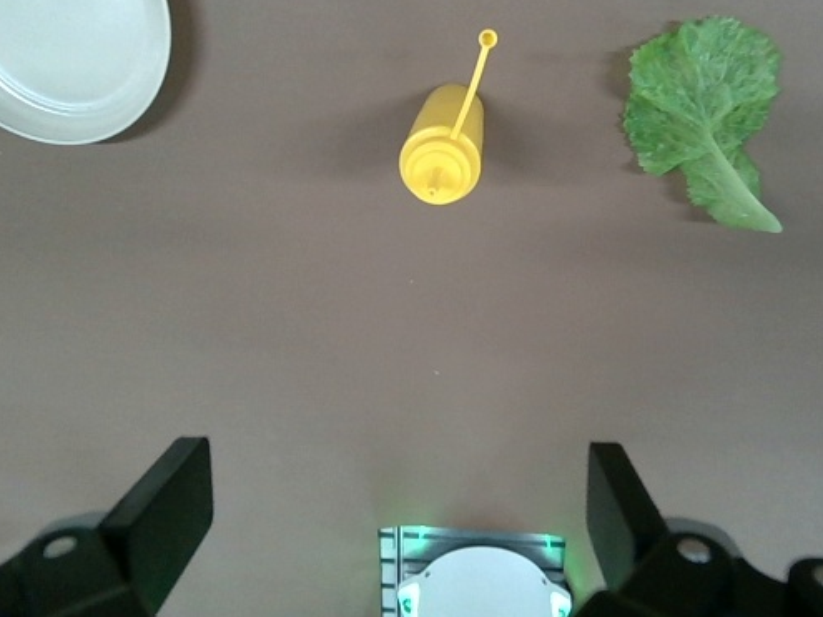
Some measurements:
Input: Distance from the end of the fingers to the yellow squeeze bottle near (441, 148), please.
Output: The fingertips are 220 mm from the yellow squeeze bottle near (441, 148).
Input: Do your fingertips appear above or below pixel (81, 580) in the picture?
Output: The fingertips appear above pixel (81, 580) in the picture.
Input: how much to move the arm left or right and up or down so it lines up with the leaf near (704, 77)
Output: 199 mm right and 129 mm up, then it's aligned.
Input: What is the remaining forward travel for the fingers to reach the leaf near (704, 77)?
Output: The leaf near (704, 77) is 315 mm ahead.
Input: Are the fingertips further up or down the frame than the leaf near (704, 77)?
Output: In the frame, the fingertips appear further down.
